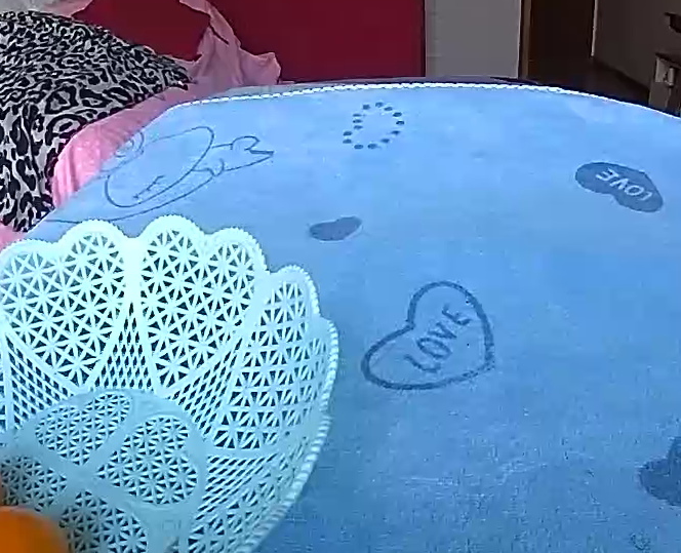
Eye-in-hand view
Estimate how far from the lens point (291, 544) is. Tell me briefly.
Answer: Maybe 20.0 cm.
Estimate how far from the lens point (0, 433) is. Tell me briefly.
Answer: Maybe 25.0 cm.
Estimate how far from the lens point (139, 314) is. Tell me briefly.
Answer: Maybe 28.5 cm.
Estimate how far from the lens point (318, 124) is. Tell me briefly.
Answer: Maybe 53.0 cm.
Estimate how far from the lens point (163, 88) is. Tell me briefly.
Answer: Maybe 139.7 cm.
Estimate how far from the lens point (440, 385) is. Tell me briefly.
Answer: Maybe 26.3 cm.
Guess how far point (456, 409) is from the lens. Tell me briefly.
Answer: Somewhere near 24.9 cm.
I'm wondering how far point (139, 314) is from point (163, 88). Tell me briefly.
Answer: Close to 124.7 cm.
